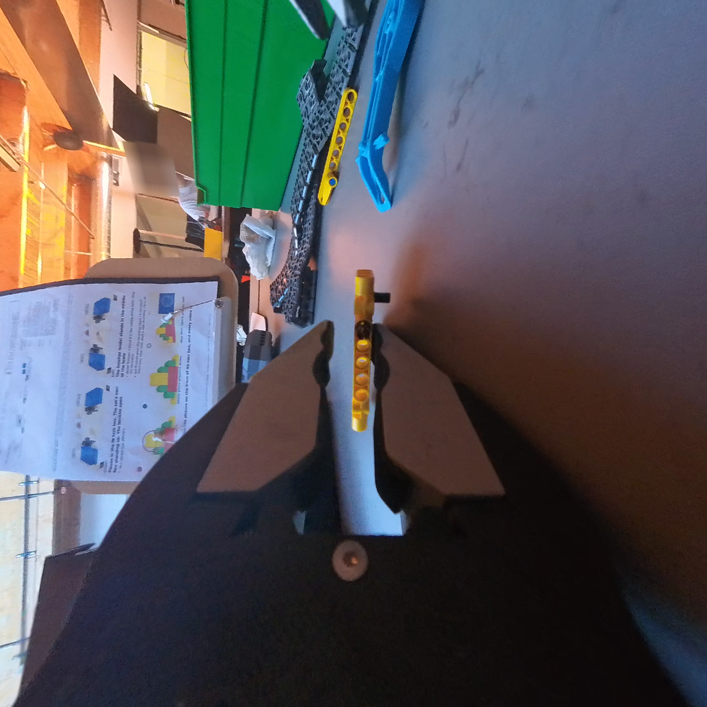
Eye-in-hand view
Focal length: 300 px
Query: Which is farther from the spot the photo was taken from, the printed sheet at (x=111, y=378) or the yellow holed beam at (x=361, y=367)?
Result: The printed sheet
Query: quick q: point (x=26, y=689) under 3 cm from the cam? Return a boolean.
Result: False
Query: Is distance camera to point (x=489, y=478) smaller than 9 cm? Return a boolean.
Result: True
